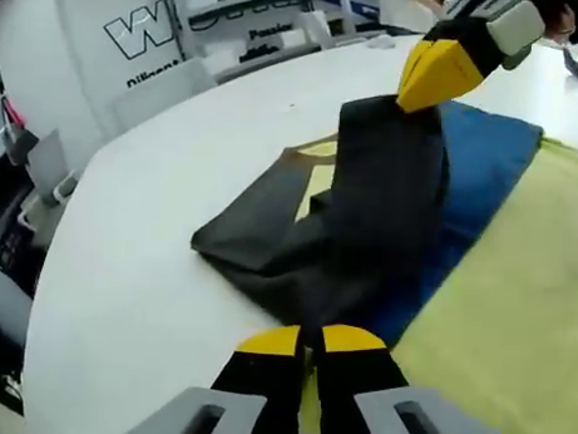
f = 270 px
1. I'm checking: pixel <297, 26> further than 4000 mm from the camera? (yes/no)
no
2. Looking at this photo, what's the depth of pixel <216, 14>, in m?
roughly 1.946 m
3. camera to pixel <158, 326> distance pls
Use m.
roughly 0.156 m
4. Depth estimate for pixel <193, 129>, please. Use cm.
roughly 48.3 cm
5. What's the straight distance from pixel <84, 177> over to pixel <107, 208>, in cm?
roughly 35.6 cm
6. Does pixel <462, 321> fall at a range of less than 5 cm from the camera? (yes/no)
no
